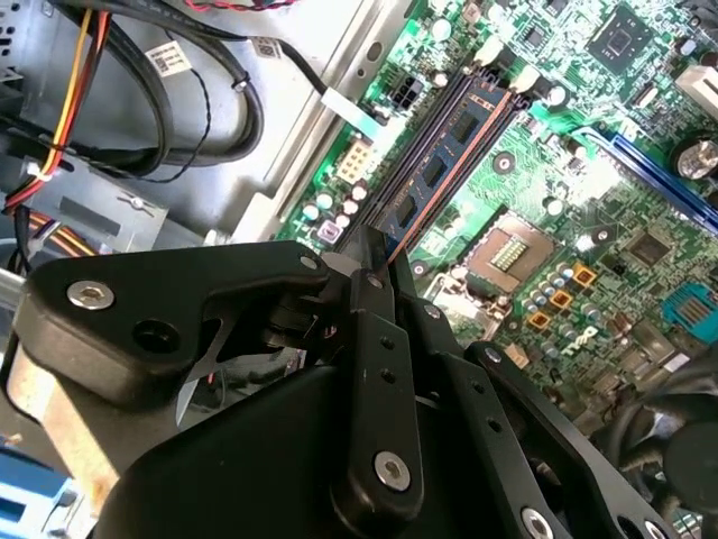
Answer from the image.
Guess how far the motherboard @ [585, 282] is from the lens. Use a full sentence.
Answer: Looking through the camera, the motherboard @ [585, 282] is about 258 mm away.
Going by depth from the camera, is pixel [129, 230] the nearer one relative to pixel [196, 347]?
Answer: Nope.
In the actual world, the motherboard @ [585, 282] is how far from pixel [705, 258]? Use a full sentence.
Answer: Going straight from the motherboard @ [585, 282] to pixel [705, 258] covers 73 mm.
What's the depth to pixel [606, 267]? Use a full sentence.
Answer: By my estimate, pixel [606, 267] is 262 mm from the camera.
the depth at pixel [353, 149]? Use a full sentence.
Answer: Pixel [353, 149] sits 217 mm from the camera.
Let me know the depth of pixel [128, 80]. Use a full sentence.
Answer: In camera coordinates, pixel [128, 80] has a depth of 220 mm.
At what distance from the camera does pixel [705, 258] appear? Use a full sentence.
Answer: The camera sees pixel [705, 258] at a depth of 259 mm.
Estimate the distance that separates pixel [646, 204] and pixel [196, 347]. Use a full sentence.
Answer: The actual distance between pixel [646, 204] and pixel [196, 347] is close to 257 mm.
